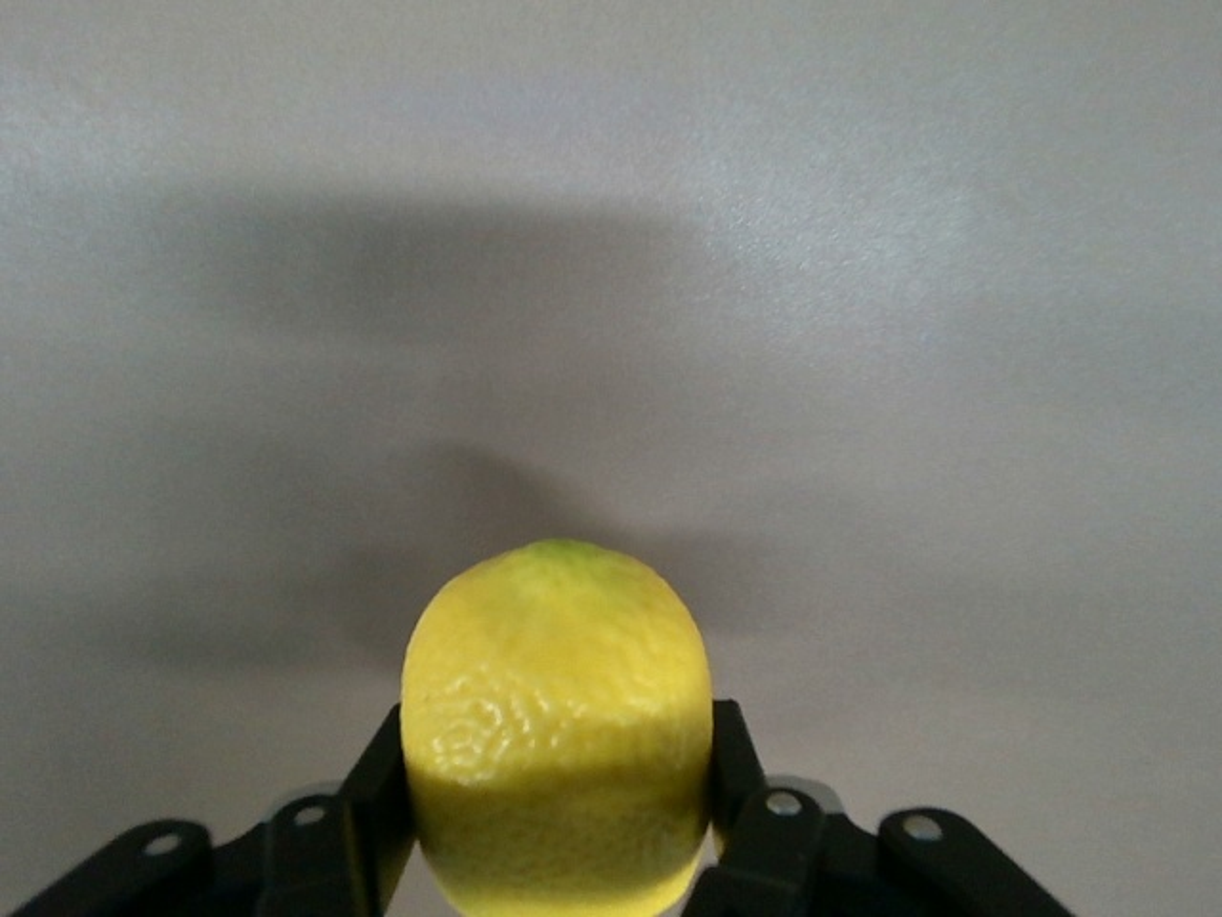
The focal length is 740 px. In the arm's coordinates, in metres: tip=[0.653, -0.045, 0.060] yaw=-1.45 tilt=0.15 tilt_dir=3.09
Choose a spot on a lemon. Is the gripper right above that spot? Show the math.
Lemon: at (558, 725)
Where the gripper would land: (567, 730)
Offset right in the picture ≈ 0.002 m
Offset up in the picture ≈ 0.027 m
Picture right, in the arm's axes = (cos(yaw), sin(yaw)) = (cos(-1.45), sin(-1.45)) = (0.121, -0.993)
Picture up, in the arm's axes = (-sin(yaw), cos(yaw)) = (0.993, 0.121)
Move = offset right × picture right + offset up × picture up = 0.002 × (0.121, -0.993) + 0.027 × (0.993, 0.121) = (0.027, 0.001) m
Target = tip + move = (0.653, -0.045) + (0.027, 0.001) = (0.680, -0.044) m
Distance to move = √(0.027² + 0.001²) = 0.027 m
Lined up (within 0.02 m)? 0.027 ≥ 0.02, so no
